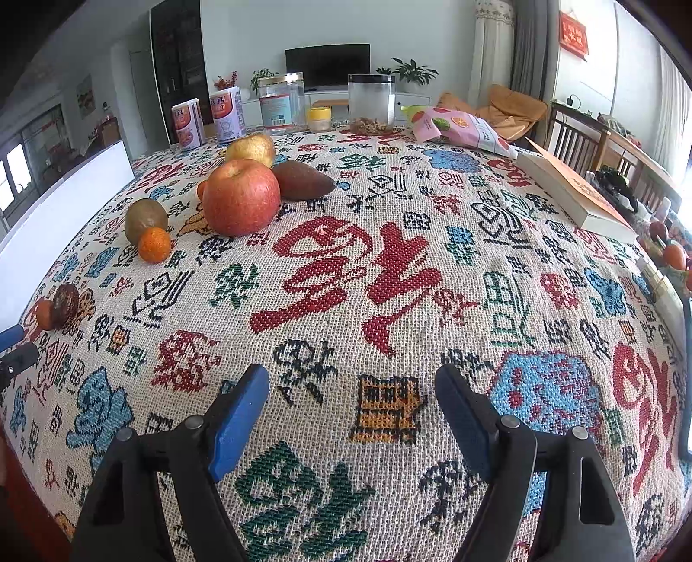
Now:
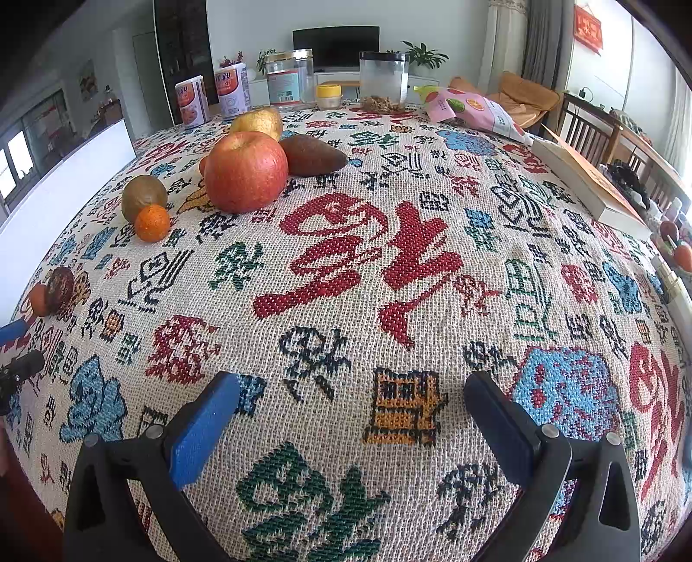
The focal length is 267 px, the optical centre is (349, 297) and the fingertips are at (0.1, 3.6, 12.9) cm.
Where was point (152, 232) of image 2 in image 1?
[155, 253]
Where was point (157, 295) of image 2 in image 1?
[160, 313]
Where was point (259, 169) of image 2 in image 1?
[253, 196]
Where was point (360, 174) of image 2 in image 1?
[347, 197]
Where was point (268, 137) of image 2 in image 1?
[261, 165]
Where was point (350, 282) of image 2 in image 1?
[337, 299]
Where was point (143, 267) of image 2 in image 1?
[146, 286]
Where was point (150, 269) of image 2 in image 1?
[153, 288]
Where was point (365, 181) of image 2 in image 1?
[352, 204]
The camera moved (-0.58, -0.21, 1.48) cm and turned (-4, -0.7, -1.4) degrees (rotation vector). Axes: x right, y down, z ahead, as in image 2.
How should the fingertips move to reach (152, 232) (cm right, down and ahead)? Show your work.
Match in image 1: (155, 253)
Lens distortion: too large to triangulate
Depth by eye ≈ 16.4 cm
Right of the camera ≈ -15.6 cm
Down from the camera ≈ -5.2 cm
Offset = (right, down, depth) − fingertips = (-15.6, -5.2, 16.4) − (0.1, 3.6, 12.9) = (-15.7, -8.8, 3.5) cm
Between the fingers? no
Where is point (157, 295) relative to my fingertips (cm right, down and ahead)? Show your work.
Match in image 1: (160, 313)
Lens distortion: too large to triangulate
Depth by eye ≈ 14.2 cm
Right of the camera ≈ -12.7 cm
Down from the camera ≈ -0.1 cm
Offset = (right, down, depth) − fingertips = (-12.7, -0.1, 14.2) − (0.1, 3.6, 12.9) = (-12.8, -3.7, 1.3) cm
Between the fingers? no
